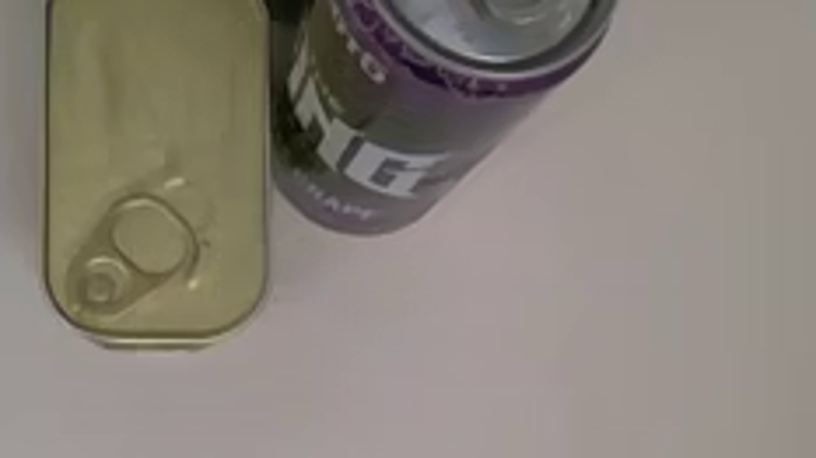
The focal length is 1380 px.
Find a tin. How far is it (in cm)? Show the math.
Pixel: (155, 180)
Opposite edges: (45, 148), (266, 152)
Size in pixels = √((266 - 45)² + (152 - 148)²) = 221 px
Real size ≈ 5.4 cm
Distance from the camera = focal length × real size / size in pixels = 1380 × 5.4 / 221 = 33.7 cm
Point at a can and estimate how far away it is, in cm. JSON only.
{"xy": [467, 1], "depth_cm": 26.3}
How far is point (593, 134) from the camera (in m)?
0.43
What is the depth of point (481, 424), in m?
0.40
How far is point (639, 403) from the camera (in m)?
0.42
